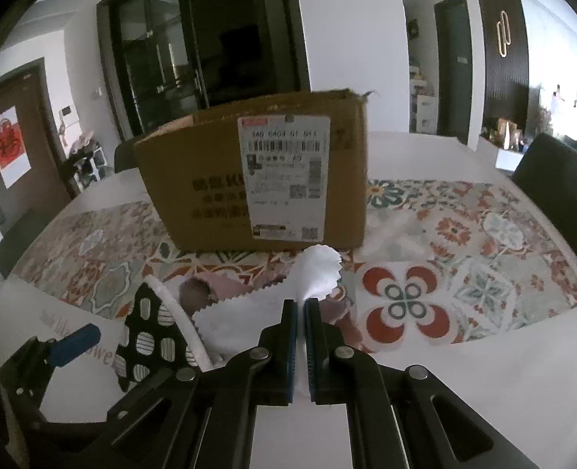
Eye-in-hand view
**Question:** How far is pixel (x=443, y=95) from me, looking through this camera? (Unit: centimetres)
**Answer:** It's 243.5 cm away.

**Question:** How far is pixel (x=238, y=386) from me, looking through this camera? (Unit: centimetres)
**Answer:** It's 6.0 cm away.

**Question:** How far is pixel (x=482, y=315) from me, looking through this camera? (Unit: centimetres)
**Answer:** It's 15.5 cm away.

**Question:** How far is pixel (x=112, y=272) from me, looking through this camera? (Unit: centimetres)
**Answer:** It's 28.5 cm away.

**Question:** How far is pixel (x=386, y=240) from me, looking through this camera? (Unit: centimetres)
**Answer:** It's 25.5 cm away.

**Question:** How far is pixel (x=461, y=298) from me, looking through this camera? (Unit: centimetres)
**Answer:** It's 17.6 cm away.

